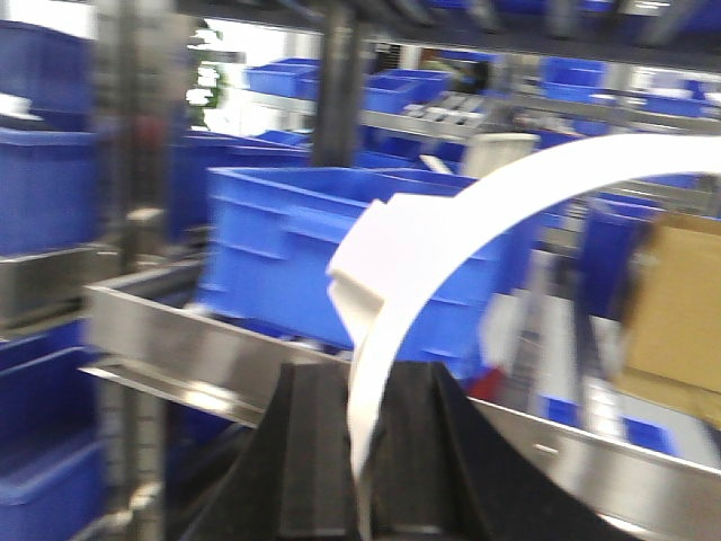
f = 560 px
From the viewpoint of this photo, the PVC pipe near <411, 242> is 11 cm away.
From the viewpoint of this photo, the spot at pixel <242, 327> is 64 cm away.
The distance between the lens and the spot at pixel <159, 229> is 77 cm.
